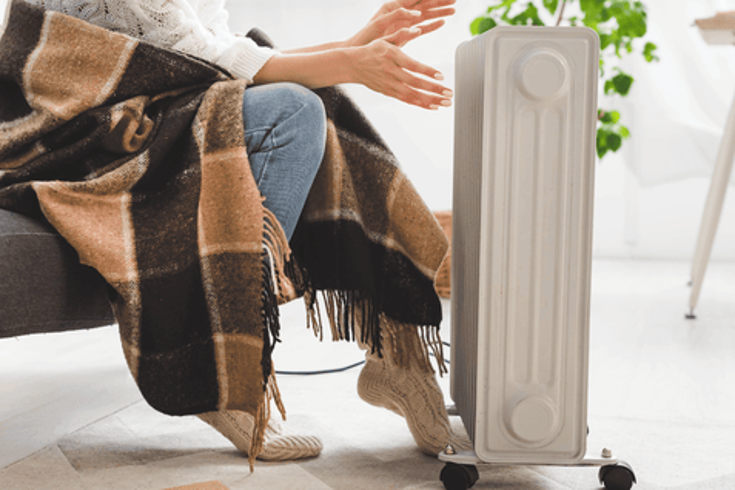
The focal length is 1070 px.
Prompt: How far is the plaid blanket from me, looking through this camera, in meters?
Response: 1.35m.

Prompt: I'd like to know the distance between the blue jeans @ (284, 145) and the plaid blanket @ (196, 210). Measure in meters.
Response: 0.14m.

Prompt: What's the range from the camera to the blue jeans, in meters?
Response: 1.39m.

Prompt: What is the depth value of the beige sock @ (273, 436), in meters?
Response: 1.47m.

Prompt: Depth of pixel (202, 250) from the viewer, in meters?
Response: 1.33m.

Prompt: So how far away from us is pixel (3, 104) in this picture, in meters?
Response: 1.48m.

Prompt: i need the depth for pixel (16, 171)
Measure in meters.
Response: 1.42m.

